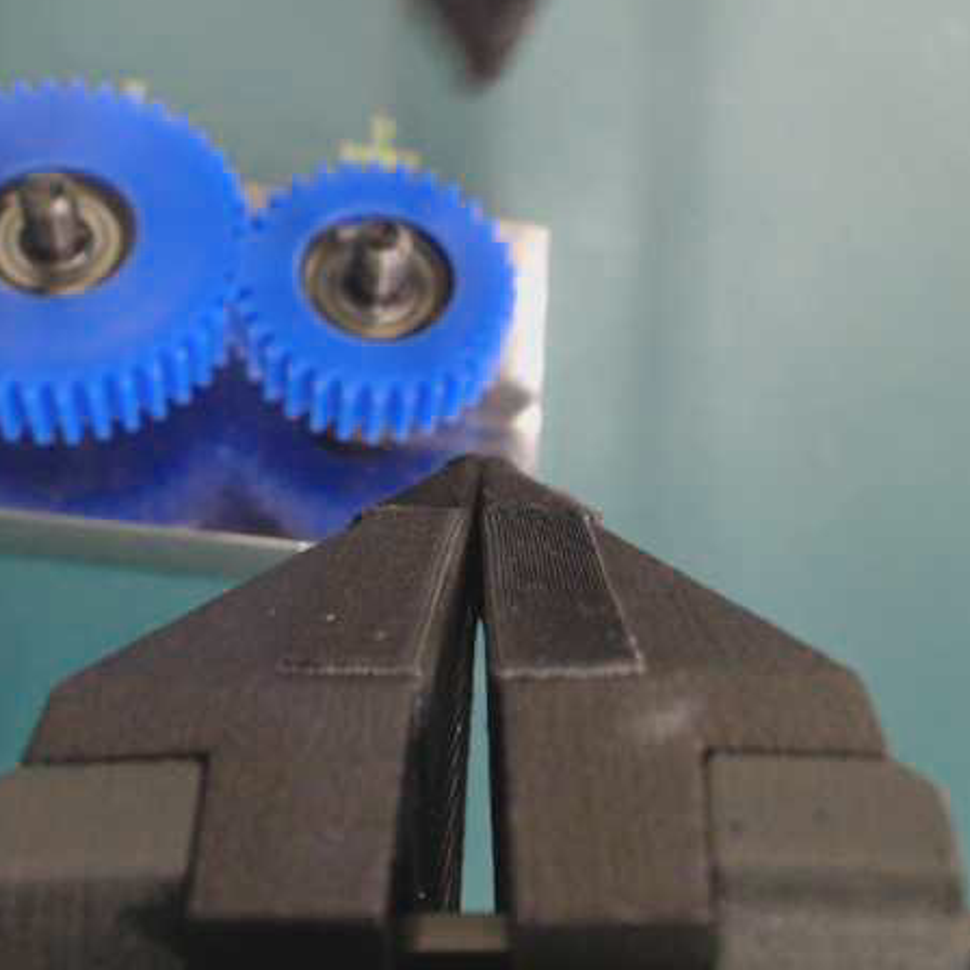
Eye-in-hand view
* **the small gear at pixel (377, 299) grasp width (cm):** 5.9
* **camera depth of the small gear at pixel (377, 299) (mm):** 296
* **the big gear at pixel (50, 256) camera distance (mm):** 289
